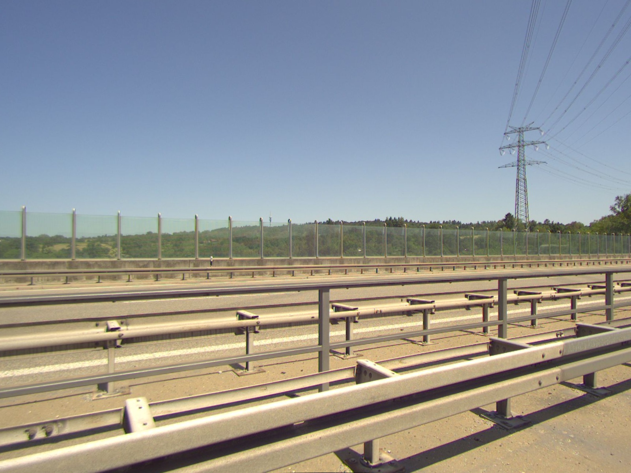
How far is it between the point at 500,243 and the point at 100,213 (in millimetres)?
32942

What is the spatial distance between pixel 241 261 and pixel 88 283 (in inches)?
322

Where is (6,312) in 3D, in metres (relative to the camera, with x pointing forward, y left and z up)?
(9.72, 7.47, -1.77)

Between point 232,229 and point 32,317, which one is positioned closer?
point 32,317

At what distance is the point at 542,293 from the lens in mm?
6862

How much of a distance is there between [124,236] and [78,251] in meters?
2.19

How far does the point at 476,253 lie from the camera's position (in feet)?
114

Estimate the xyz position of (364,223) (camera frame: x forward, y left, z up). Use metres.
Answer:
(28.78, -3.71, 0.90)

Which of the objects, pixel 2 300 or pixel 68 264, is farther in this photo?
pixel 68 264

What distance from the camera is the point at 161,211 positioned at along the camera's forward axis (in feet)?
73.0

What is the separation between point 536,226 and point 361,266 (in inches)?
893

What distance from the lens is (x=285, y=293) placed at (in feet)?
44.2

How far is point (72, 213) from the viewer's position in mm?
20078

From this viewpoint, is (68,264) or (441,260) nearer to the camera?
(68,264)

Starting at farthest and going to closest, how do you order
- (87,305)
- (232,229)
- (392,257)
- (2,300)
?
(392,257) → (232,229) → (2,300) → (87,305)

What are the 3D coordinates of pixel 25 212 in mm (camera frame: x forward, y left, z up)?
(19157, 13855, 1086)

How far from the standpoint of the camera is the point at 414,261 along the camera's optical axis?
96.7 feet

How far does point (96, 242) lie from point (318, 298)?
1429 centimetres

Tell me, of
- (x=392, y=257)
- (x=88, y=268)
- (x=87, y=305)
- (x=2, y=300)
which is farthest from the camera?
(x=392, y=257)

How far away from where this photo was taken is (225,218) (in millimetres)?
23805

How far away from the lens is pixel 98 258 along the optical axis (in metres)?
20.5

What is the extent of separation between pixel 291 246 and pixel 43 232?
1327cm

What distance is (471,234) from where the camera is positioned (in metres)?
34.4
